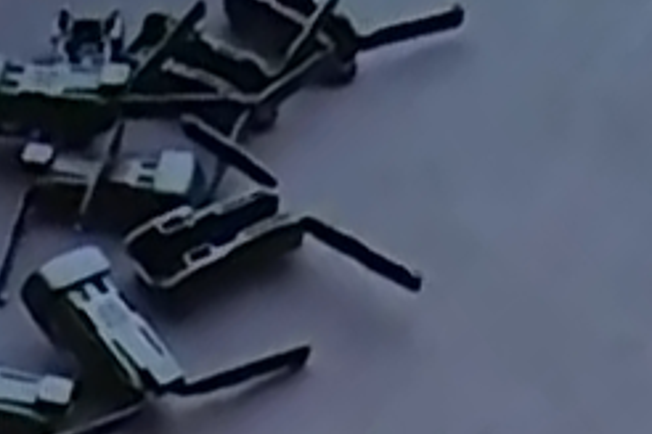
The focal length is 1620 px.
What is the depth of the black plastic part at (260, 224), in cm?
42.1
